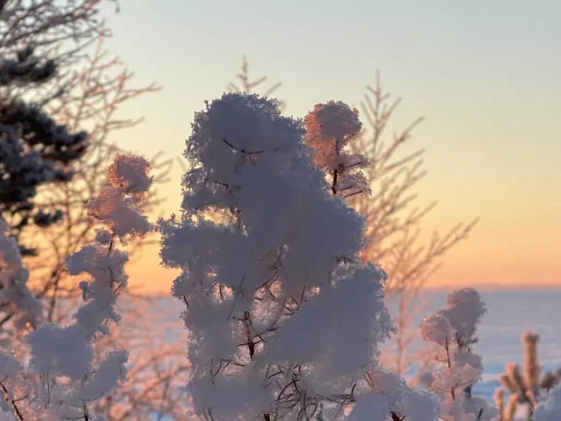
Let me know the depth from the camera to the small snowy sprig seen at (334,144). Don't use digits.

Thirty-four inches.

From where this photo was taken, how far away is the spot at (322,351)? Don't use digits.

Thirty inches.

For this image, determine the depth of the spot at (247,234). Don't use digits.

Thirty-one inches.

